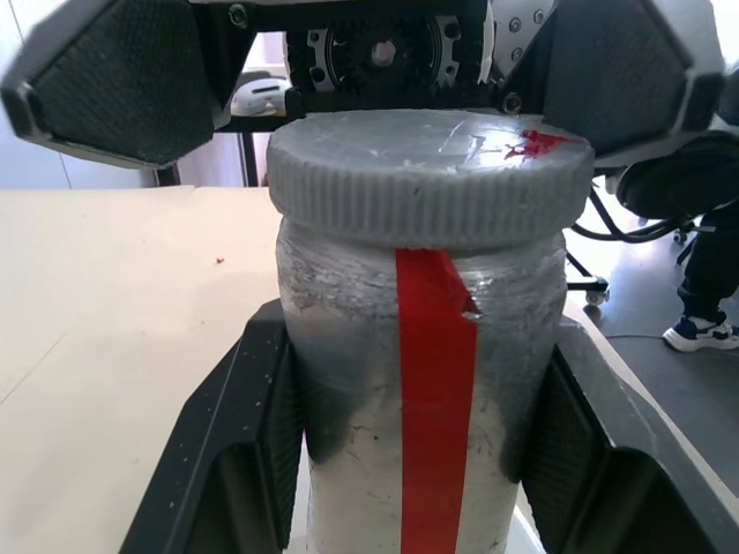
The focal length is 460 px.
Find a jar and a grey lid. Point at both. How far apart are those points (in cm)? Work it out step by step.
Jar: pixel (378, 191), depth: about 5.4 cm
Grey lid: pixel (398, 178), depth: about 5.3 cm
Difference in the image plane: about 0.3 cm
Depth difference = 5.4 - 5.3 = 0.1 cm
Straight-line distance = sqrt(difference in the image plane^2 + depth difference^2) = sqrt(0.3^2 + 0.1^2) = 0.3 cm
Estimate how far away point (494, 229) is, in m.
0.06
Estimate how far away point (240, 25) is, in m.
0.10
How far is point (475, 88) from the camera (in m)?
0.11
